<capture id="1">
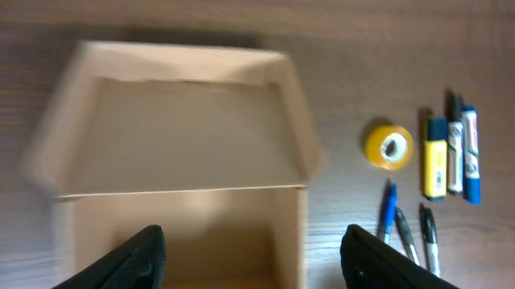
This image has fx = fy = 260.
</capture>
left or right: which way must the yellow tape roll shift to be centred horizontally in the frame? left
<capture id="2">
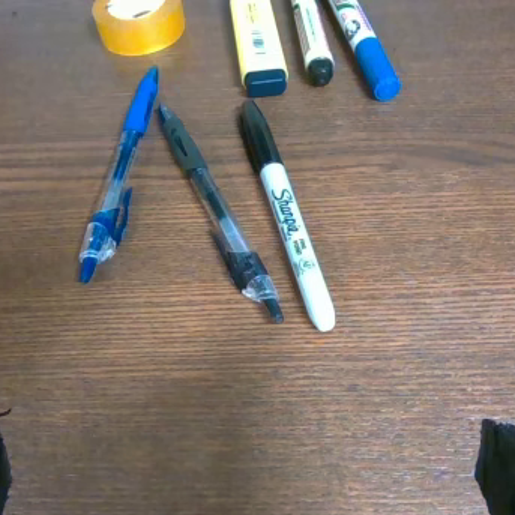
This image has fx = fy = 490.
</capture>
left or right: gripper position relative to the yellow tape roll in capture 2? right
